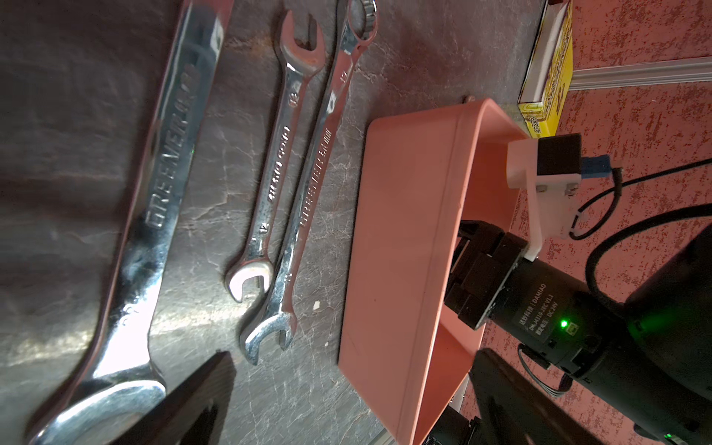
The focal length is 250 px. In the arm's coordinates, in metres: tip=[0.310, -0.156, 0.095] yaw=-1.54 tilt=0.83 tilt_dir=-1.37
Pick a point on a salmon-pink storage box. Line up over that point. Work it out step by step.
Salmon-pink storage box: at (434, 173)
Spot straight below the gripper: (254, 280)
Offset right in the picture ≈ 0.089 m
Offset up in the picture ≈ 0.053 m
Picture right, in the arm's axes = (cos(yaw), sin(yaw)) = (cos(-1.54), sin(-1.54)) = (0.031, -1.000)
Picture up, in the arm's axes = (-sin(yaw), cos(yaw)) = (1.000, 0.031)
Move = offset right × picture right + offset up × picture up = 0.089 × (0.031, -1.000) + 0.053 × (1.000, 0.031) = (0.056, -0.087) m
Target = tip + move = (0.310, -0.156) + (0.056, -0.087) = (0.366, -0.243) m
Length of the move = √(0.056² + (-0.087)²) = 0.103 m
Already lined up (within 0.02 m)? 0.103 ≥ 0.02, so no
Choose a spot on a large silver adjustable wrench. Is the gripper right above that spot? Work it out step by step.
Large silver adjustable wrench: at (117, 386)
Spot straight below the gripper: (254, 280)
Offset right in the picture ≈ -0.066 m
Offset up in the picture ≈ -0.023 m
Picture right, in the arm's axes = (cos(yaw), sin(yaw)) = (cos(-1.54), sin(-1.54)) = (0.031, -1.000)
Picture up, in the arm's axes = (-sin(yaw), cos(yaw)) = (1.000, 0.031)
Move = offset right × picture right + offset up × picture up = -0.066 × (0.031, -1.000) + (-0.023) × (1.000, 0.031) = (-0.025, 0.065) m
Target = tip + move = (0.310, -0.156) + (-0.025, 0.065) = (0.285, -0.091) m
Length of the move = √((-0.025)² + 0.065²) = 0.070 m
Lined up (within 0.02 m)? 0.070 ≥ 0.02, so no
